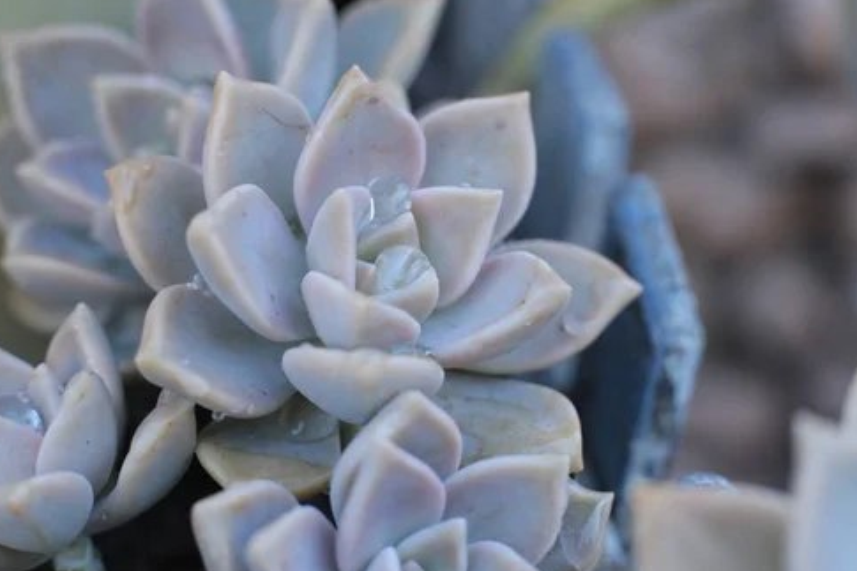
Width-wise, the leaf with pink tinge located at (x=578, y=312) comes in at 1 in.
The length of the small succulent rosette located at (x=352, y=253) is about 3 in.
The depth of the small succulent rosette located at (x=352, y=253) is 10 in.
